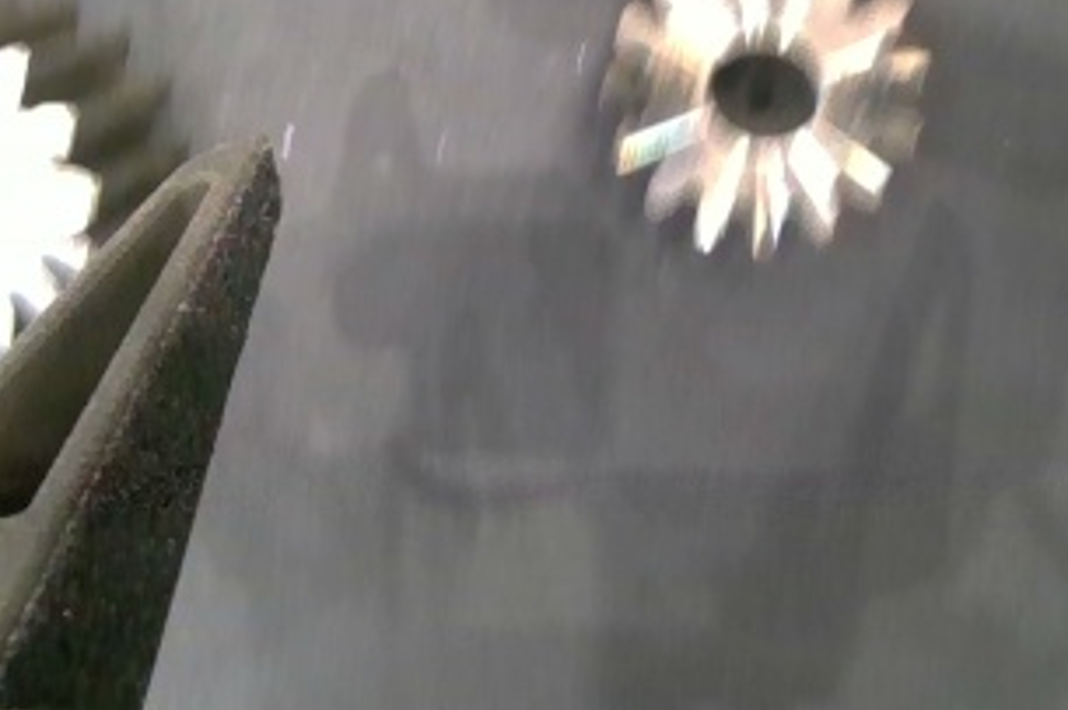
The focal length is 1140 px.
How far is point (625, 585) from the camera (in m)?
0.20
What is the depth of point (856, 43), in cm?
14.6
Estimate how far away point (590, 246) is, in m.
0.19
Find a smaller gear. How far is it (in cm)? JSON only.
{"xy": [765, 82], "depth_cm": 15.3}
